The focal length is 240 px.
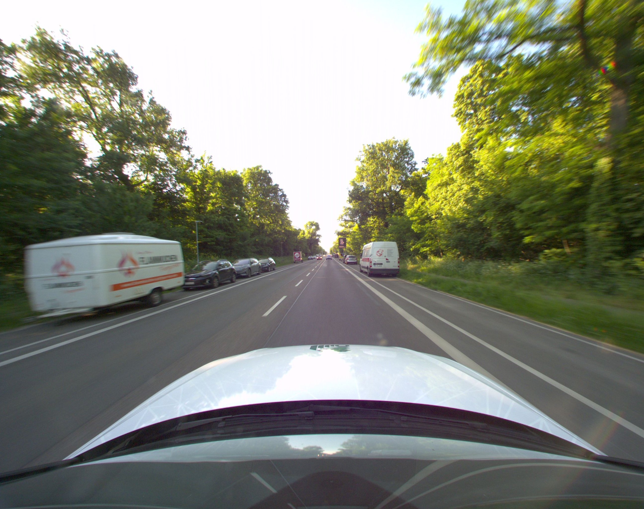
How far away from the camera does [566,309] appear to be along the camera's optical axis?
5485mm

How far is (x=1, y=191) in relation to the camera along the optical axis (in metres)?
8.62

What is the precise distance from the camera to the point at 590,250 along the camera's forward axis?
9.45 m

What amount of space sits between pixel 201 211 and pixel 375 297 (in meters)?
31.9

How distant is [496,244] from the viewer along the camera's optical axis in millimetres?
13807

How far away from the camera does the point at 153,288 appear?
323 inches

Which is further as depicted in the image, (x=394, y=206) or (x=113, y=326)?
(x=394, y=206)

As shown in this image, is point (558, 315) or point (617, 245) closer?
point (558, 315)

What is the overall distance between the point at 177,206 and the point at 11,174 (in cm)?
2205

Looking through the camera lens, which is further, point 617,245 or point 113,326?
point 617,245

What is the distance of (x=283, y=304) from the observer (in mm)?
7495

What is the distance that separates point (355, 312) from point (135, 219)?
17.0 meters

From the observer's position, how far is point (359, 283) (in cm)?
1286

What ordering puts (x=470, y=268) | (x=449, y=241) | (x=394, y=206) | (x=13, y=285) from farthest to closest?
(x=394, y=206), (x=449, y=241), (x=470, y=268), (x=13, y=285)

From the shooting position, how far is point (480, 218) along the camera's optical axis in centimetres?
1523

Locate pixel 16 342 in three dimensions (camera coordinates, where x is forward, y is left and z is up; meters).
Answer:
(5.10, 6.56, -1.86)

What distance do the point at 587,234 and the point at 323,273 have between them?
14.9 m

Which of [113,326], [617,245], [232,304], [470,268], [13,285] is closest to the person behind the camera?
[113,326]

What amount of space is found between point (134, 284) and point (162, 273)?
130 cm

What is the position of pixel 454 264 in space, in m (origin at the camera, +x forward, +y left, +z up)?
(17.68, -9.39, -0.83)

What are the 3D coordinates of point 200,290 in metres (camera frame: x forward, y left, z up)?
(12.41, 6.51, -1.91)

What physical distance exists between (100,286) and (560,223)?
17363 mm

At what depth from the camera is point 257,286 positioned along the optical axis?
1287 cm
